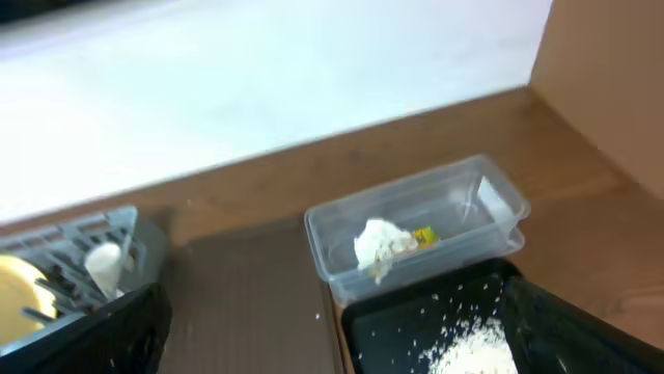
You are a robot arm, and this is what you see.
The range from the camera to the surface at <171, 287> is 62.2 cm.
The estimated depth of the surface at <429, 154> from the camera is 72.8 cm.
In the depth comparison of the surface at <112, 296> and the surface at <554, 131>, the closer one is the surface at <112, 296>.
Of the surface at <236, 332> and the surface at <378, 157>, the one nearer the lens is the surface at <236, 332>.
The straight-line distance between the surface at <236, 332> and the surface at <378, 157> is 44.8 cm.
